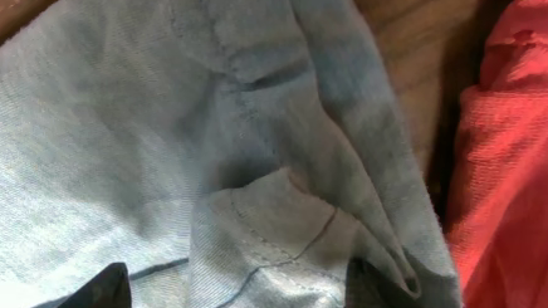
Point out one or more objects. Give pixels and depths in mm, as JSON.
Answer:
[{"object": "blue cloth", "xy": [252, 223], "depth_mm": 96}]

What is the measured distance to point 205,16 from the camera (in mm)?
85

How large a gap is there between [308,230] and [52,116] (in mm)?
66

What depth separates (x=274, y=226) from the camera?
0.316 feet

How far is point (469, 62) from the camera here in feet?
0.33

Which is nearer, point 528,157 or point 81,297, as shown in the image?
point 81,297

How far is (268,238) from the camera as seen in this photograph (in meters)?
0.10

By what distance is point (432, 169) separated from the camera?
0.11 meters

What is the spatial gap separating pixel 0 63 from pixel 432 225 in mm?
108

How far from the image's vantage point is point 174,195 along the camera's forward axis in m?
0.10

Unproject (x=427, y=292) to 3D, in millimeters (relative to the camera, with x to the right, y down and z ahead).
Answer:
(38, 34, 105)

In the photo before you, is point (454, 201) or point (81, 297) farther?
point (454, 201)

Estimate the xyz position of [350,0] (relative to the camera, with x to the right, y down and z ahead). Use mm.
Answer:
(16, -33, 88)

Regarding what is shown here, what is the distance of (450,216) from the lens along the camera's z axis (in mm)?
109

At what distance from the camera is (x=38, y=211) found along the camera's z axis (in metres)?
0.10

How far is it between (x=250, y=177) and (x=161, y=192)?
0.02 m

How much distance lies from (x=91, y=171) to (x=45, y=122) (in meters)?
0.02
